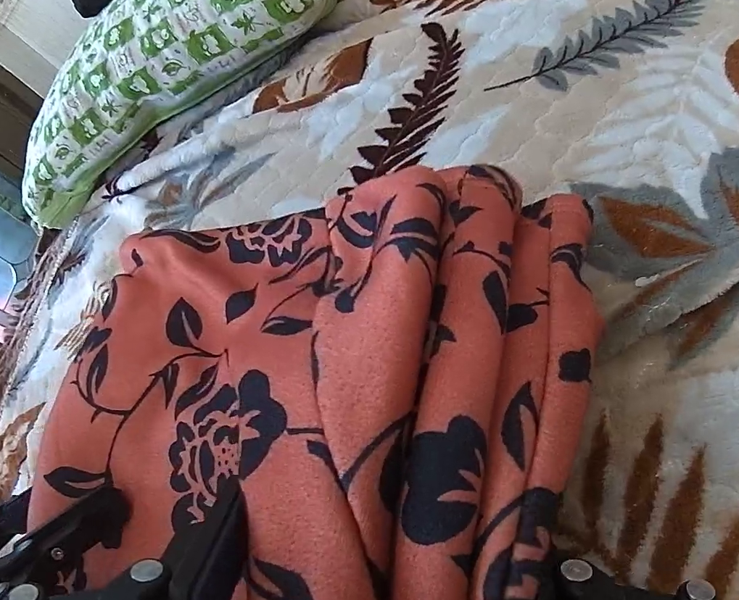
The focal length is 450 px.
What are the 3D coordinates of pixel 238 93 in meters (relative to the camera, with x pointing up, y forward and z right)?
(0.244, 0.463, -0.148)

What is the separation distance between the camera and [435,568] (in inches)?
3.11

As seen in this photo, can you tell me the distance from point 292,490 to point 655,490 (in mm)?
114

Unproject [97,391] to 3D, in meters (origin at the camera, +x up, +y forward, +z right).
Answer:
(-0.038, 0.173, -0.125)

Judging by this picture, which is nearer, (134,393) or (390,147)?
(134,393)

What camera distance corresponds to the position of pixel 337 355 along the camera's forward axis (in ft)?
0.371

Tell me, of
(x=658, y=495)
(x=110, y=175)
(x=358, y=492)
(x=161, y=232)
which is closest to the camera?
(x=358, y=492)

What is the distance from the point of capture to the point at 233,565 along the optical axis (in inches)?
3.25

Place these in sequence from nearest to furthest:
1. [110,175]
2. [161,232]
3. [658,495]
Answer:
[658,495] → [161,232] → [110,175]

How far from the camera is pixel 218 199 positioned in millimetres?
346

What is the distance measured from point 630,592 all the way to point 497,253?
3.83 inches

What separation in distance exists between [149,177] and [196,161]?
0.077m

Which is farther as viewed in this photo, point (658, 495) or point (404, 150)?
point (404, 150)

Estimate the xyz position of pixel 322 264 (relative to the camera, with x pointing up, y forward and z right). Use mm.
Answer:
(14, 172, -18)

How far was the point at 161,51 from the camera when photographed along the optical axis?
394 mm

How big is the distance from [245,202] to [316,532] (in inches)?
10.97

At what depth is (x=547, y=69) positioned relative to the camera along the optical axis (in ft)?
0.815

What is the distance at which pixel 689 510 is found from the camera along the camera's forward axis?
0.102 meters

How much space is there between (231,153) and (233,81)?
0.509 feet

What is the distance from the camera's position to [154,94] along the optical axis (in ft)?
1.416

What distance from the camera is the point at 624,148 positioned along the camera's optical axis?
7.52 inches

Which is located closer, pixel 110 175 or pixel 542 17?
pixel 542 17

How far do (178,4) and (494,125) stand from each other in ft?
1.224
